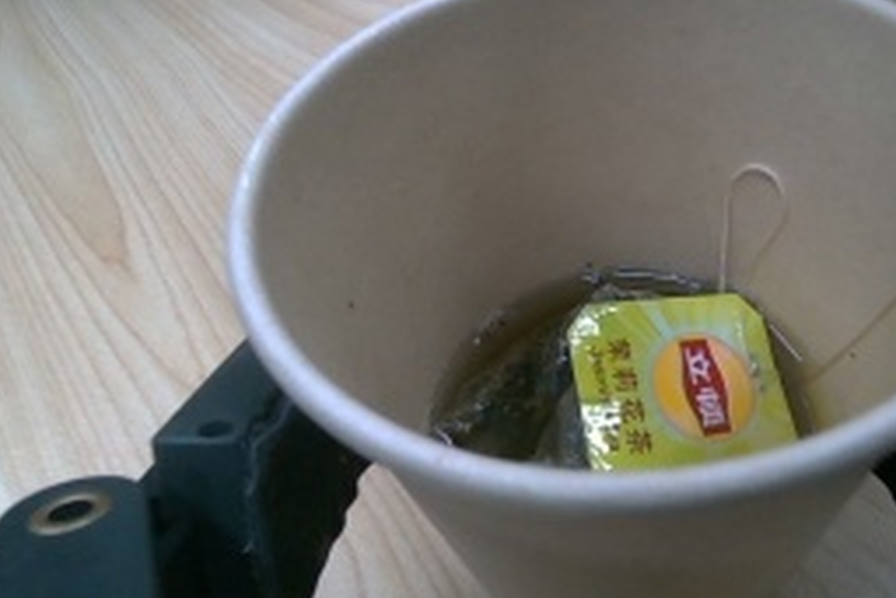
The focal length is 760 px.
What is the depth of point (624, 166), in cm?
10.2
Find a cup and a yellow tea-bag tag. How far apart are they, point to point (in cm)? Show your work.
Cup: pixel (526, 138), depth ≈ 9.8 cm
Yellow tea-bag tag: pixel (680, 393), depth ≈ 9.3 cm
Gap across the image ≈ 3.7 cm
Depth gap = 9.8 − 9.3 = 0.5 cm
Straight-line distance = √(gap across the image² + depth gap²) = √(3.7² + 0.5²) = 3.7 cm
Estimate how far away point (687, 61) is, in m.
0.091
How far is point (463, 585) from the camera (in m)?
0.128
